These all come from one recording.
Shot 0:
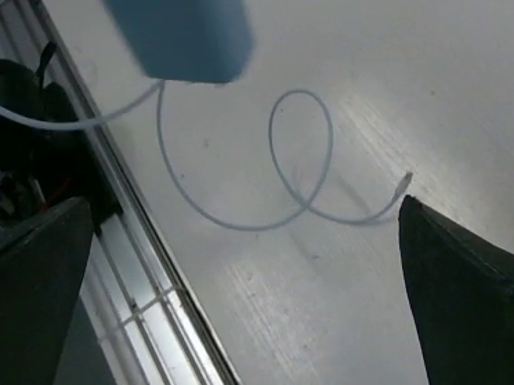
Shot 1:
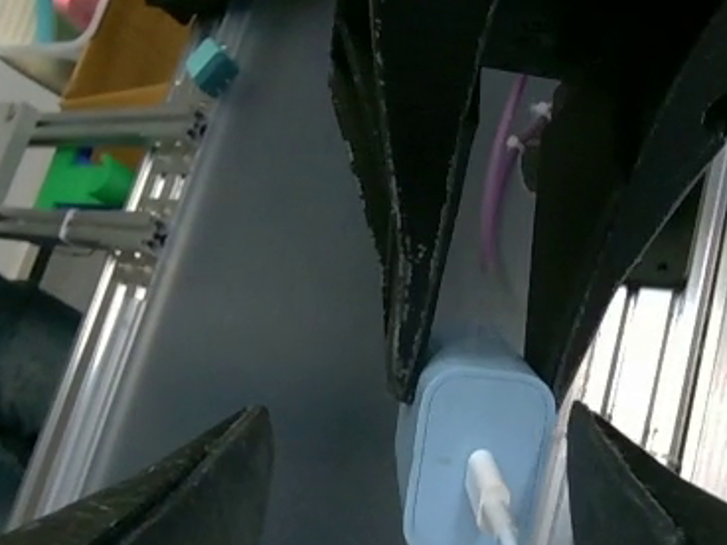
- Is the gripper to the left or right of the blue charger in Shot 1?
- left
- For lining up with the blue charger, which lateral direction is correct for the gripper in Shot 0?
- left
